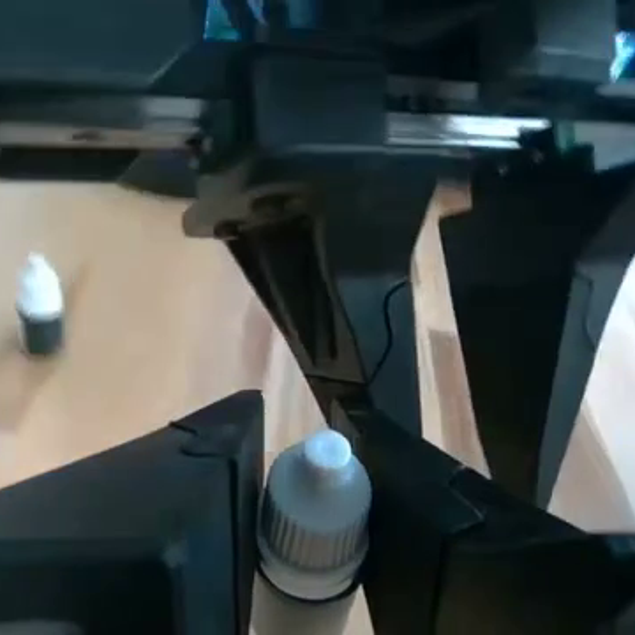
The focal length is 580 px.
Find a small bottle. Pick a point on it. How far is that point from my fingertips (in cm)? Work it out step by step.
Where the fingertips would meet: pixel (307, 418), depth ≈ 10.9 cm
Small bottle: pixel (32, 281), depth ≈ 24.7 cm
Forward = object depth − fingertip depth = 24.7 − 10.9 = 13.8 cm
Right of the fingertips ≈ -10.5 cm
Down from the fingertips ≈ -3.5 cm
Total distance = √(forward² + right² + down²) = √(13.8² + (-10.5)² + (-3.5)²) = 17.7 cm
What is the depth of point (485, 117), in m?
0.120
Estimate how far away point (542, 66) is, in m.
0.109
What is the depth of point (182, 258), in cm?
35.0
